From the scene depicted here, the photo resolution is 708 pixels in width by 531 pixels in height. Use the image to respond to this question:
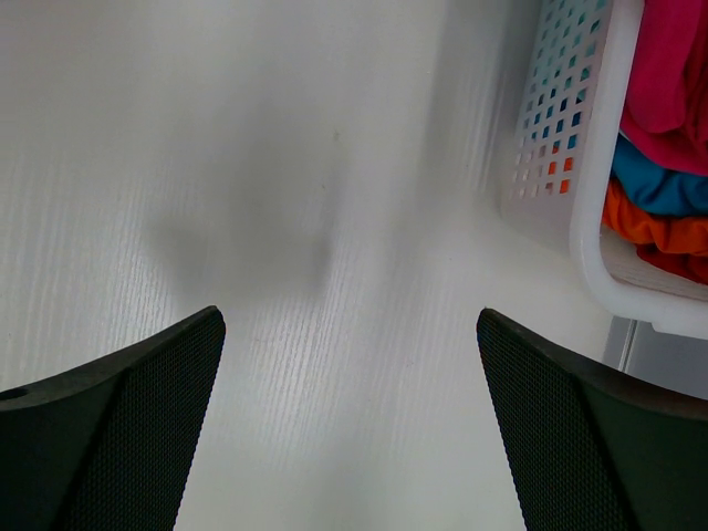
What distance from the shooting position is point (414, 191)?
25.8cm

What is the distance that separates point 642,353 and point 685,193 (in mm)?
175

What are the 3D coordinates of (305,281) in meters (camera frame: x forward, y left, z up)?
(0.245, 0.028, -0.009)

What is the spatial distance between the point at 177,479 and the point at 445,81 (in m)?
0.240

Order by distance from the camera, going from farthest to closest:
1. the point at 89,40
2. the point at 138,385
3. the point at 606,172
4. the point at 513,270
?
the point at 513,270 → the point at 89,40 → the point at 606,172 → the point at 138,385

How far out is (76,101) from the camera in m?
0.199

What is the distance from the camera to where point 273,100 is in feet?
0.742

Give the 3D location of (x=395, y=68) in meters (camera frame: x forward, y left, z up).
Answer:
(0.244, -0.023, 0.112)

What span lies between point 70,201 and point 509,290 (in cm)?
25.8

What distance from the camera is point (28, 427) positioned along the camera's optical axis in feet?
0.202

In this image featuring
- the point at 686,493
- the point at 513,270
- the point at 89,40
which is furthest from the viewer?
the point at 513,270

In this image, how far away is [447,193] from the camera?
10.43 inches

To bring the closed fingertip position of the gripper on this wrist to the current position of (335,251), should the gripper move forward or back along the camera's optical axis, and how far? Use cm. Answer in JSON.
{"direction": "forward", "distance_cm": 9.9}

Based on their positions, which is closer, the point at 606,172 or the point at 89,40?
the point at 606,172

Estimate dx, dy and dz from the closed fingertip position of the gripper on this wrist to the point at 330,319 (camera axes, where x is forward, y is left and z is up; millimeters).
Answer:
(103, 12, -13)

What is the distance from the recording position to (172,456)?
10.9 cm

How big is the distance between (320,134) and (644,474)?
0.689 feet

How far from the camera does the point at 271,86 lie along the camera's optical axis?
0.738 ft

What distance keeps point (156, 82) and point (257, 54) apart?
5.1cm

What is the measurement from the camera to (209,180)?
22.2 centimetres

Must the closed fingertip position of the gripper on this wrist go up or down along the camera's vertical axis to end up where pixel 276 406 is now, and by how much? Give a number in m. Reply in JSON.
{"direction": "down", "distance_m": 0.064}

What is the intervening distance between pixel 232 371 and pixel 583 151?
201 mm

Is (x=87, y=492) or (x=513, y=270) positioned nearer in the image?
(x=87, y=492)

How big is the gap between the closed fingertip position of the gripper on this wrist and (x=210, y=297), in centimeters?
10.9

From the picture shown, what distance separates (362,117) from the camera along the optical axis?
0.242 m

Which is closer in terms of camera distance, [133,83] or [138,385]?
[138,385]

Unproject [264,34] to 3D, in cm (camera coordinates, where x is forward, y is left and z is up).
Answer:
(22.1, 4.7, 11.8)
